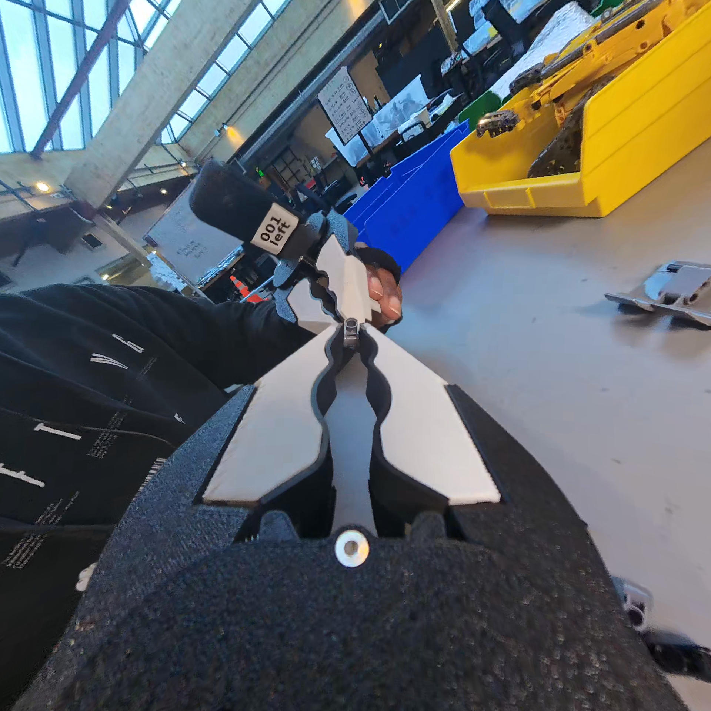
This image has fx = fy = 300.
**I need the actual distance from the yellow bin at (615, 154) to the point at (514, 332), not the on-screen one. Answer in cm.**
17.1

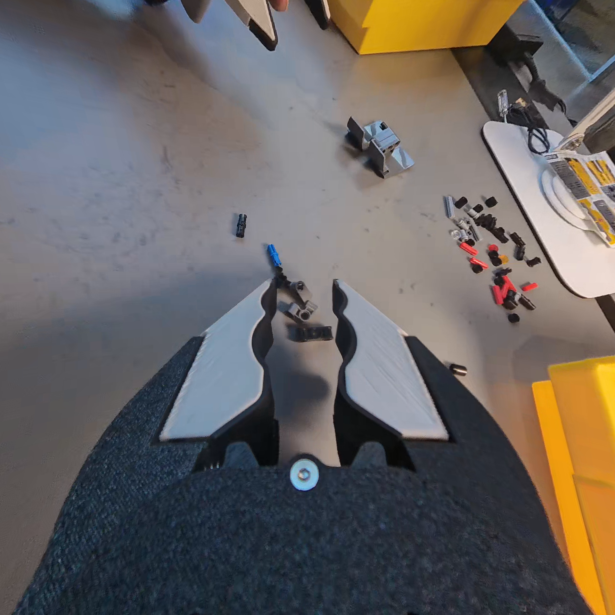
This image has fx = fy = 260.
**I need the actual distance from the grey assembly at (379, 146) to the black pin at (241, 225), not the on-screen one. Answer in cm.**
14.7

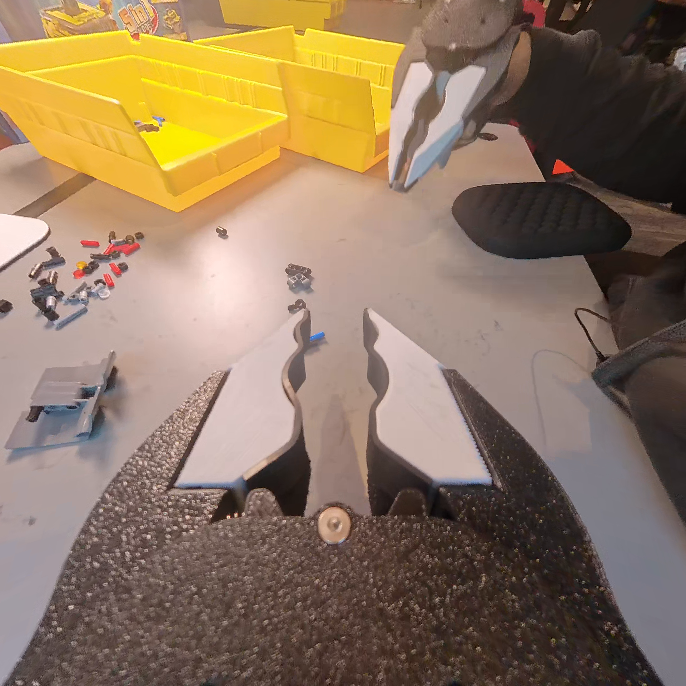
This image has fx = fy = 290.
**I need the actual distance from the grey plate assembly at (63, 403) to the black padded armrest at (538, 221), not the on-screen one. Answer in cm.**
43.1

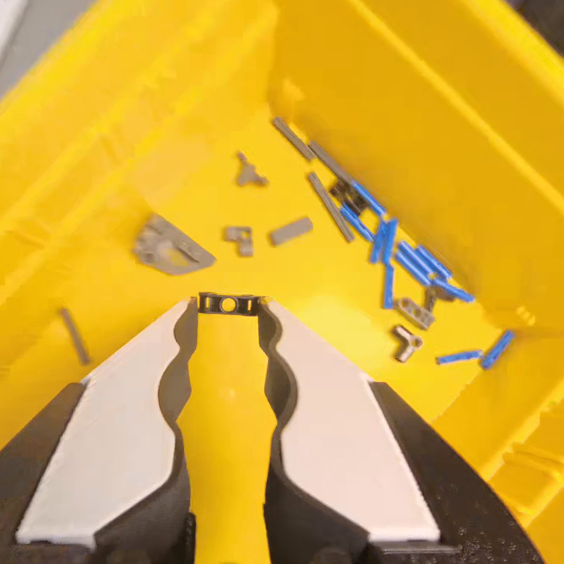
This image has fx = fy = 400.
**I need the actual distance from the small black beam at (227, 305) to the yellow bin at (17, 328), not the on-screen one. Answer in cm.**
10.2

